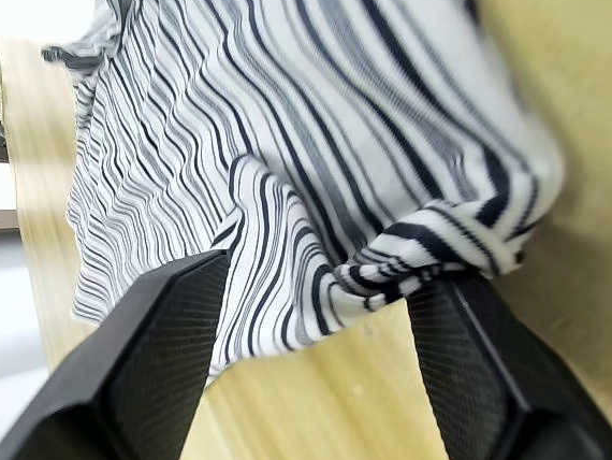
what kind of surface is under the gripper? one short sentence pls It's a light, yellowish-brown wood-look surface.
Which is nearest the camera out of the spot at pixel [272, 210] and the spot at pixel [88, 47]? the spot at pixel [272, 210]
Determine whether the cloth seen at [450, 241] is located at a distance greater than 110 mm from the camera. no
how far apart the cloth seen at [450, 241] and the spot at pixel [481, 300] 14 mm
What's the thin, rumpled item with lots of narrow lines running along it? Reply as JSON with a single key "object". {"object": "striped cloth"}
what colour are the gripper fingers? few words black or dark grey
